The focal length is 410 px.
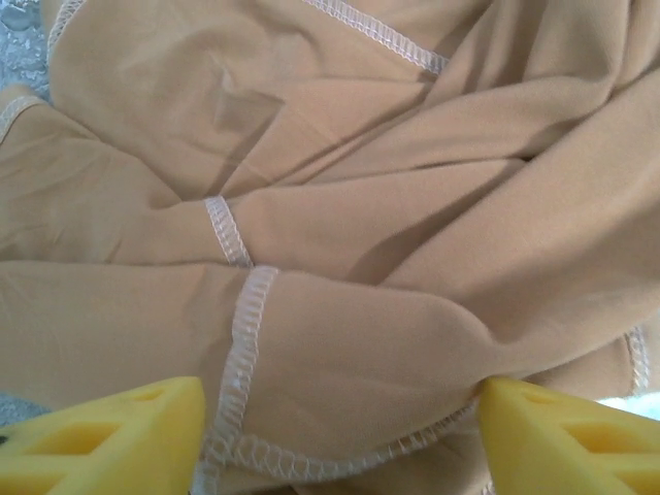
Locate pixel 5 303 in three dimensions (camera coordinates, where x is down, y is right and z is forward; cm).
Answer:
(2.0, -12.1, 14.6)

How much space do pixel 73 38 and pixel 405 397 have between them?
0.194 metres

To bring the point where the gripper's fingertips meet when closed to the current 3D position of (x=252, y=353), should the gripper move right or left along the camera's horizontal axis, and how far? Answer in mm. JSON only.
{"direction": "left", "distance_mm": 23}

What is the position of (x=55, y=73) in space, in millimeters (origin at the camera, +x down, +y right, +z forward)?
(-74, -119, 170)

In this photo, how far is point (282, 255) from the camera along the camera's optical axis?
12.9cm

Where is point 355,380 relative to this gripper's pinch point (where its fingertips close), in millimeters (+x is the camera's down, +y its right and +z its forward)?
(-2, 4, 8)

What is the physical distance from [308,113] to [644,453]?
5.58 inches

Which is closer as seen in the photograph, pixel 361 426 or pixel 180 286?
pixel 361 426

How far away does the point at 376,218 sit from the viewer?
12.0 centimetres

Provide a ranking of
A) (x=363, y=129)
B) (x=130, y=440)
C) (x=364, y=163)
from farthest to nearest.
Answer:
1. (x=363, y=129)
2. (x=364, y=163)
3. (x=130, y=440)

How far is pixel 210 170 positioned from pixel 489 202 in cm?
10.6

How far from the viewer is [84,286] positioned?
0.458 feet

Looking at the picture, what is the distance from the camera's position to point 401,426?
0.323 feet

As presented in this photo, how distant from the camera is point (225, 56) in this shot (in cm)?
16.5

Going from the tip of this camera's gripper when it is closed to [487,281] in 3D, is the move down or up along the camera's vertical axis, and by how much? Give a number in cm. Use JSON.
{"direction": "up", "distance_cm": 2.6}

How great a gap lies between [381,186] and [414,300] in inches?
1.42

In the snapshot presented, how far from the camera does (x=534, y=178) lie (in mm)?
110

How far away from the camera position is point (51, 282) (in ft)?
0.473

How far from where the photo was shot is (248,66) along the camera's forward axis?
0.537 feet

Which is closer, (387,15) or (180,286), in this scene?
(180,286)

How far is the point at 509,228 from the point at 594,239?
0.024m

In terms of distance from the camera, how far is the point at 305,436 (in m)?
0.101

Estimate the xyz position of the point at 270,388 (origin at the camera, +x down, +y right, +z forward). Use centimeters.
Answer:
(3.6, -1.7, 10.4)

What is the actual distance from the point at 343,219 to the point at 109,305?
8.3 cm

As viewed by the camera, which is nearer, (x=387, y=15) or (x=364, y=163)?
(x=364, y=163)

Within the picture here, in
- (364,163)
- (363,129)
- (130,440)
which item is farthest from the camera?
(363,129)

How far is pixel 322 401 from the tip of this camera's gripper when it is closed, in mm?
10
